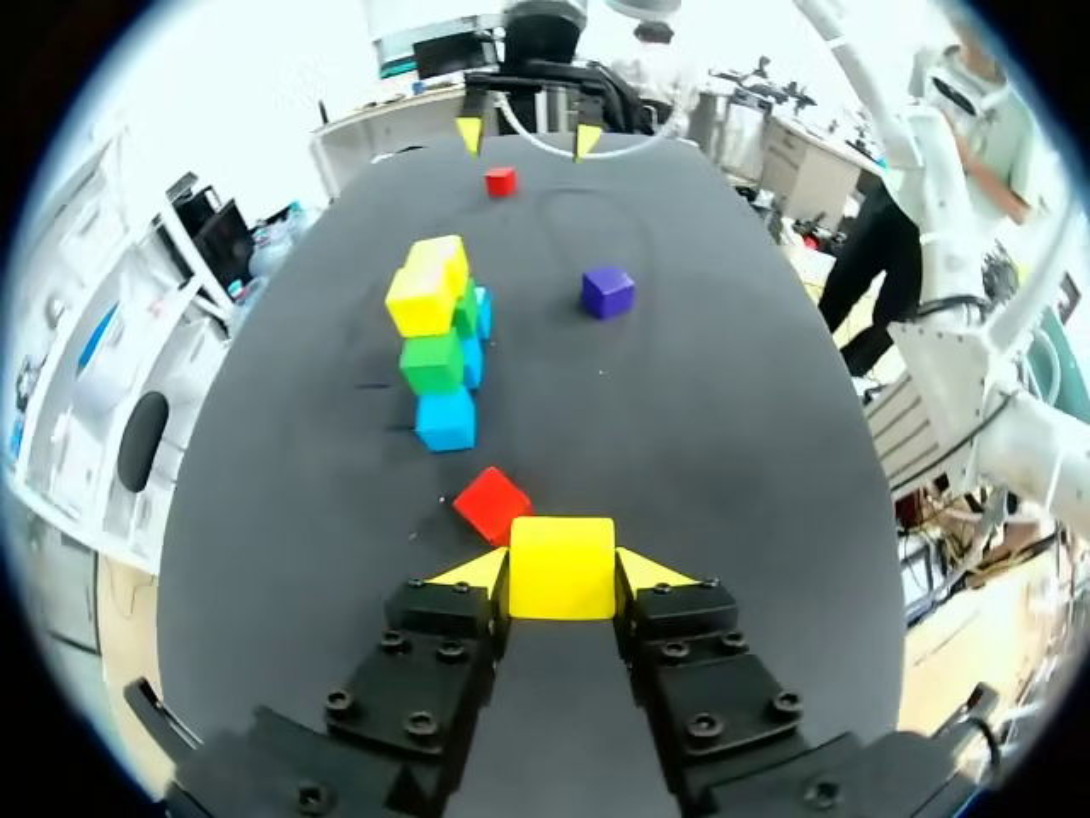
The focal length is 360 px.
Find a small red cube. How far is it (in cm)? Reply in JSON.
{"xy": [489, 503], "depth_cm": 18.4}
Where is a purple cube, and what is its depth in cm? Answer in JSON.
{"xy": [607, 288], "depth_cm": 26.2}
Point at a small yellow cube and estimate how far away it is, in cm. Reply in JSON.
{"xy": [445, 251], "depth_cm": 19.4}
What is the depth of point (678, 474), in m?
0.219
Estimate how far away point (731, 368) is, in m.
0.260
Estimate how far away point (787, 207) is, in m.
1.379
